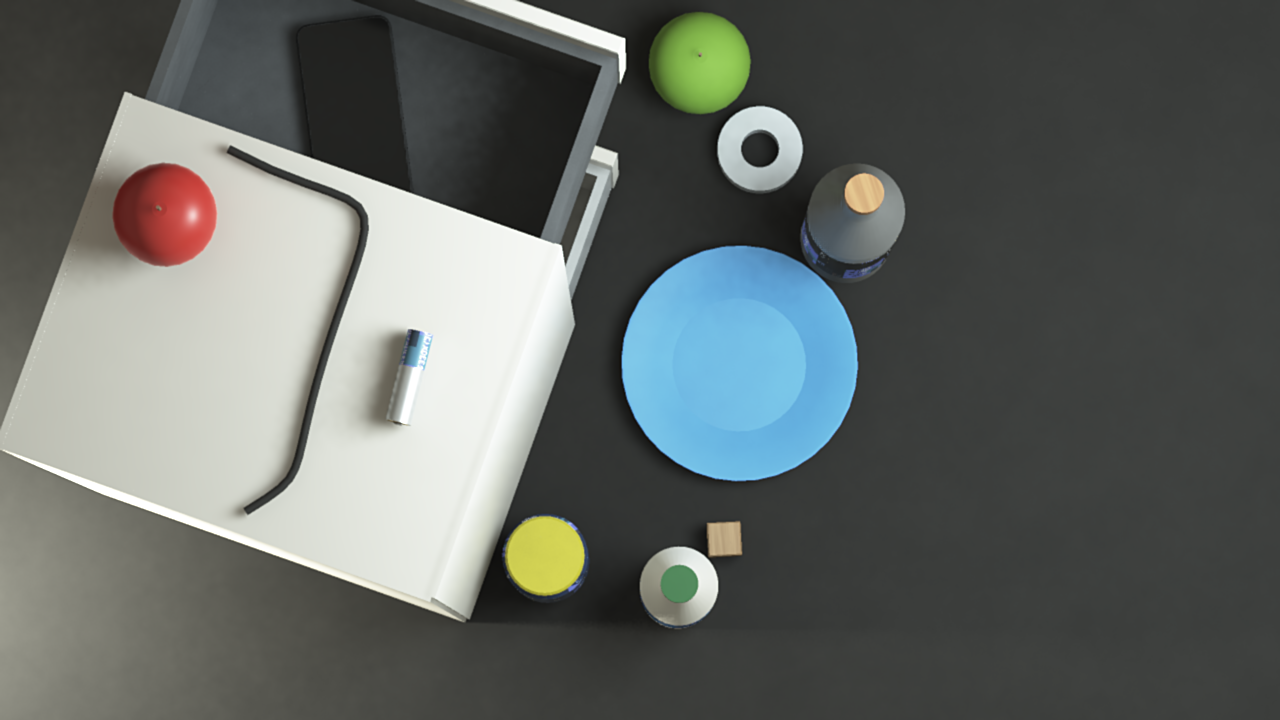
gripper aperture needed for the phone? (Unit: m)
0.07

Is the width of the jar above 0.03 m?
Yes

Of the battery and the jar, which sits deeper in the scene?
jar

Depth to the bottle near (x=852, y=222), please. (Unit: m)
3.34

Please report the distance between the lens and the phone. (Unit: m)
3.13

